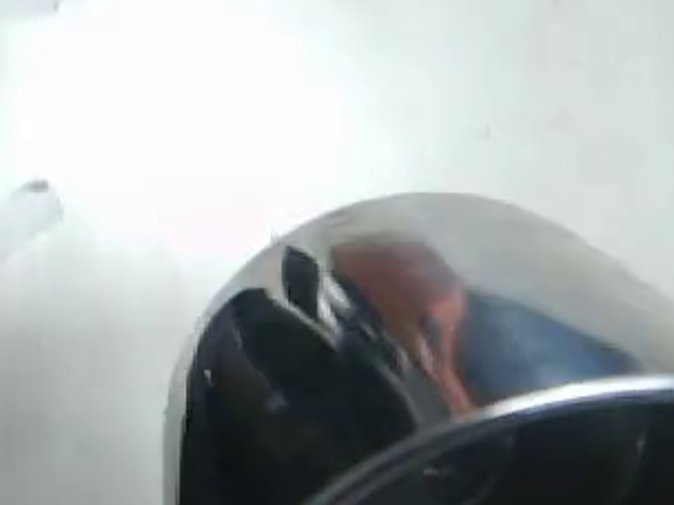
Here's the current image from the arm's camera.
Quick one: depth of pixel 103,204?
Roughly 413 millimetres.
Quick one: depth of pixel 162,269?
Roughly 407 millimetres.
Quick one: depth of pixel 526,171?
Roughly 468 millimetres.
